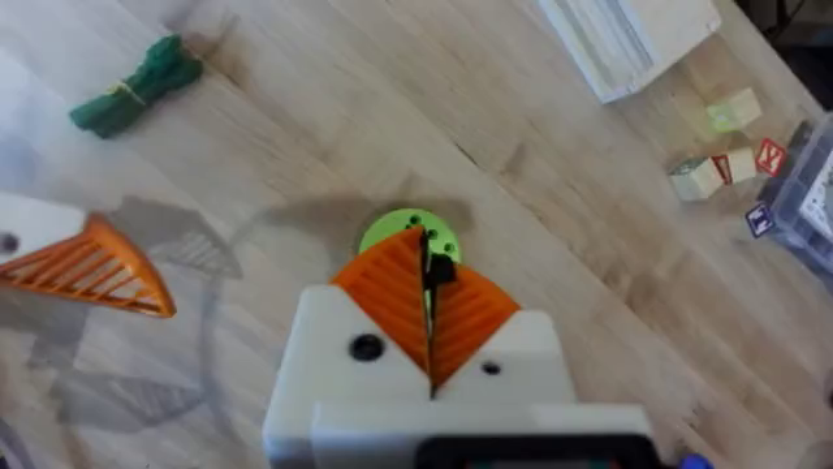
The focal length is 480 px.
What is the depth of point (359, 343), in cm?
14.1
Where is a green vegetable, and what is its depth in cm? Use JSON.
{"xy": [137, 86], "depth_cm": 34.7}
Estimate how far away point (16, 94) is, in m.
0.35
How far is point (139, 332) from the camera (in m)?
0.37
